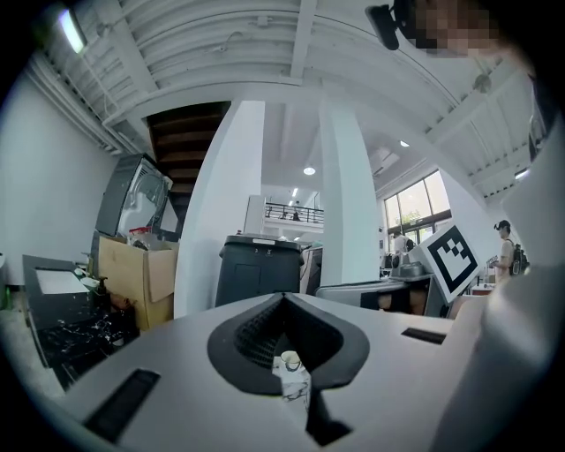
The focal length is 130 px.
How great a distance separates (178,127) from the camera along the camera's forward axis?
49.90 inches

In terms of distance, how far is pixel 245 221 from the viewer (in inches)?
83.16

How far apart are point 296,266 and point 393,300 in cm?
77.8

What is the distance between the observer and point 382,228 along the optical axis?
19.682ft

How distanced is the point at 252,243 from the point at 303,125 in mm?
4665

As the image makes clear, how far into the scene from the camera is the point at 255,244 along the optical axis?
2.679 feet

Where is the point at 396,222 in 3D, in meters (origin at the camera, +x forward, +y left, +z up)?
(5.340, -5.695, 0.261)

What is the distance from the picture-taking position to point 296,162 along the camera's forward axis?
212.58 inches

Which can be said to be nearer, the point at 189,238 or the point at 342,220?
the point at 342,220

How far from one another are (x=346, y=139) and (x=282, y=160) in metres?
5.190

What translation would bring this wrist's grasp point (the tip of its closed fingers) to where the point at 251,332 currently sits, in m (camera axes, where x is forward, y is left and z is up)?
(-0.047, 0.025, -0.006)

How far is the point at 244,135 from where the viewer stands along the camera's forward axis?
1.371 m

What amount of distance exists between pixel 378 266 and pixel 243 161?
1682 mm

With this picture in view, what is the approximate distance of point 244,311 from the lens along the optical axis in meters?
0.073

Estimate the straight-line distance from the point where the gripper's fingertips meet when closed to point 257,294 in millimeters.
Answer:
742

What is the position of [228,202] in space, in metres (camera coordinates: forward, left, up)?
(1.228, 0.511, 0.240)

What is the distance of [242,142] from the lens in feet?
4.377

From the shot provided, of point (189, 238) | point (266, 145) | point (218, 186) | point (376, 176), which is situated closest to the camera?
point (189, 238)

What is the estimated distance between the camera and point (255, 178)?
8.756ft

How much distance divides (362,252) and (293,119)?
4.663 meters

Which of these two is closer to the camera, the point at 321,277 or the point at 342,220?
the point at 342,220

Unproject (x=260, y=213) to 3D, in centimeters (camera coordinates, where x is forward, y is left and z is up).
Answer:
(216.2, 33.1, 23.2)

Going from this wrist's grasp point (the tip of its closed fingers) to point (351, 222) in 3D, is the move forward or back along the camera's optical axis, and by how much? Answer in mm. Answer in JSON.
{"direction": "forward", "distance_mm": 450}

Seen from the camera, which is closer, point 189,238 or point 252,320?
point 252,320

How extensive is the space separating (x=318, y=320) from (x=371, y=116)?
5.250 metres

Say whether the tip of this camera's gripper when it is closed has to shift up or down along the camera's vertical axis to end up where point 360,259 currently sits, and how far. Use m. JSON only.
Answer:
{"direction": "down", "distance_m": 0.087}

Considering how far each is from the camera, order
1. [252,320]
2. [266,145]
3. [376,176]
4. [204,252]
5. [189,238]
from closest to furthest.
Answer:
[252,320], [189,238], [204,252], [266,145], [376,176]
